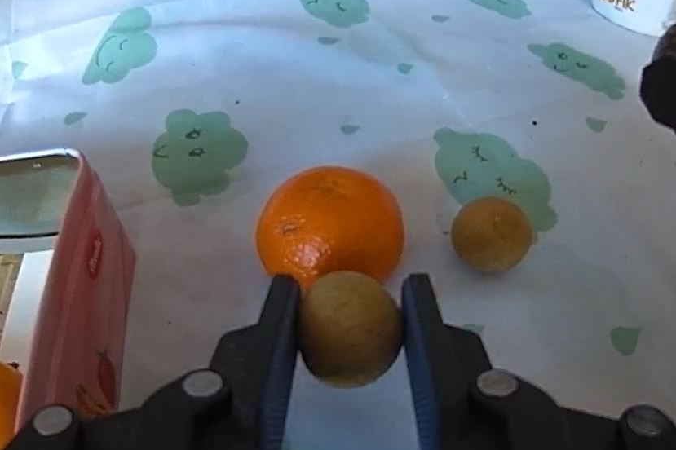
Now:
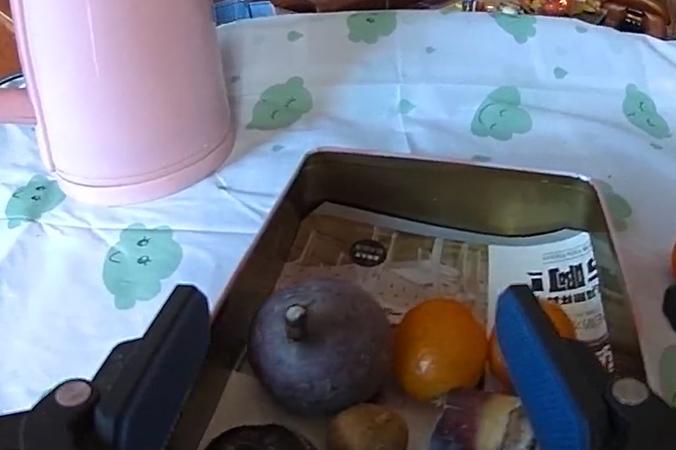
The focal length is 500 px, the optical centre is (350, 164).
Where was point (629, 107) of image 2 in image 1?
out of view
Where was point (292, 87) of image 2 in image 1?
out of view
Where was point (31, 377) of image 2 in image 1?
out of view
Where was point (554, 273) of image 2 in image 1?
hidden
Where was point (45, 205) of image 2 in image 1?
out of view
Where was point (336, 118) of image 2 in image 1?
out of view
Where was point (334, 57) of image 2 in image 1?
out of view
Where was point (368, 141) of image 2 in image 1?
out of view
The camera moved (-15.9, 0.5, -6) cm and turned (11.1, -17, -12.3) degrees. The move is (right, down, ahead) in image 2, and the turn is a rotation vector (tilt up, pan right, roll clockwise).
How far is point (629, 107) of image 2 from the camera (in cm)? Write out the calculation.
In image 1: out of view, so can't triangulate
Depth by eye ≈ 39.6 cm
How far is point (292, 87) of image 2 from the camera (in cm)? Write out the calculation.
In image 1: out of view, so can't triangulate
Depth by eye ≈ 39.8 cm
